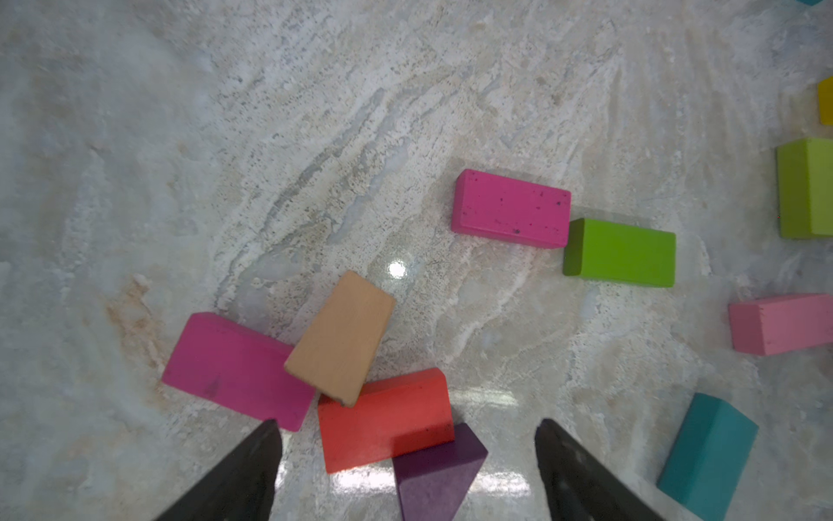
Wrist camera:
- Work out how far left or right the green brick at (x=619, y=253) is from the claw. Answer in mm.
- The horizontal offset in the image from the tool tip to the green brick at (x=619, y=253) is 114 mm right.
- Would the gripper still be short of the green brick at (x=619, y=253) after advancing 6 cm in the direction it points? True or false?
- True
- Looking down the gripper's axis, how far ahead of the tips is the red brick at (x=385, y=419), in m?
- In the pointing direction, the distance still to close between the jaws and the red brick at (x=385, y=419) is 0.028 m.
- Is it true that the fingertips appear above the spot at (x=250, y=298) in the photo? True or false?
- False.
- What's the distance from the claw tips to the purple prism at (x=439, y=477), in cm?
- The separation between the fingertips and the purple prism at (x=439, y=477) measures 4.8 cm.
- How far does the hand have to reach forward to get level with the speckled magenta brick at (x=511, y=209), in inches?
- Along the gripper's pointing direction, the speckled magenta brick at (x=511, y=209) lies ahead of the fingertips by 3.2 in.
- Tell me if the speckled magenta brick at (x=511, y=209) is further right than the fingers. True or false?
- True
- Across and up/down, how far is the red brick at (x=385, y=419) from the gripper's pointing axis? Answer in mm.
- To line the gripper up with the red brick at (x=385, y=419) in its own frame, it should move 12 mm left and 32 mm down.
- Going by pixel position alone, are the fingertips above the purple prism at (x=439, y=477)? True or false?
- True.
